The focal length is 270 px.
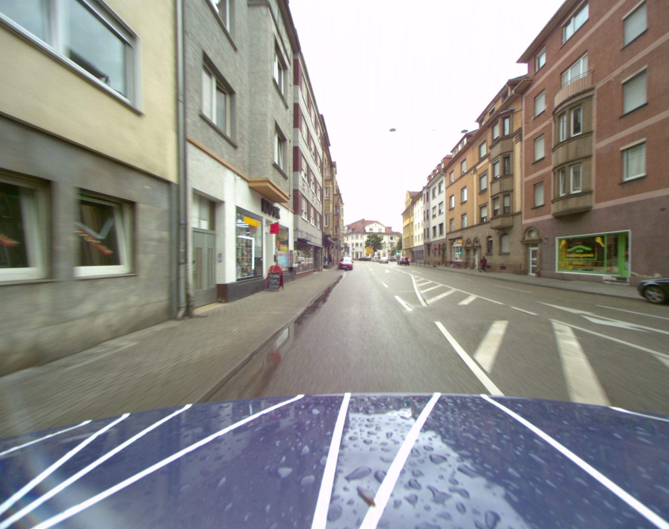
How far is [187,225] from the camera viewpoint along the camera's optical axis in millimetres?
6641

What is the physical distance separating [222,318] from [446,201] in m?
37.8

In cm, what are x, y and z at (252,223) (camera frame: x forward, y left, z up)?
(1063, 317, 161)

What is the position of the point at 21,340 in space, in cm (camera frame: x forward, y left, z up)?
(361, 395, -96)

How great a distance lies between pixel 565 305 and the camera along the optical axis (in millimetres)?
8842

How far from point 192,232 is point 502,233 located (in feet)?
78.5

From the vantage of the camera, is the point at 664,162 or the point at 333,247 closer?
the point at 664,162

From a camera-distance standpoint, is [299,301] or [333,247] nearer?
[299,301]

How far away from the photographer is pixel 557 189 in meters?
15.4

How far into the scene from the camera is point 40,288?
12.8 ft

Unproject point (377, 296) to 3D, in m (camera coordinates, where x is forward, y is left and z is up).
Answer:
(11.34, -1.91, -1.37)

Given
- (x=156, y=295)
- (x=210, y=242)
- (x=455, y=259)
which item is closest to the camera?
(x=156, y=295)

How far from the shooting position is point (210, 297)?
27.5 feet

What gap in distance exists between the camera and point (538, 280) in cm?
1738

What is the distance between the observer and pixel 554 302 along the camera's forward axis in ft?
30.8

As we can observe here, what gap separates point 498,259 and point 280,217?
20422 mm

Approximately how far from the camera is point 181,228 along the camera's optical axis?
631cm

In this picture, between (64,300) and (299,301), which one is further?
(299,301)

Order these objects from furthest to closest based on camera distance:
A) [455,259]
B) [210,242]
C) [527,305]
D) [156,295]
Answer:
[455,259] → [527,305] → [210,242] → [156,295]

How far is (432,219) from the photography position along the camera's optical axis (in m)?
44.7

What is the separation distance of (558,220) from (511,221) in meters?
5.08

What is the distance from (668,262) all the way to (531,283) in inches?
251

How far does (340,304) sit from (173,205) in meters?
5.77
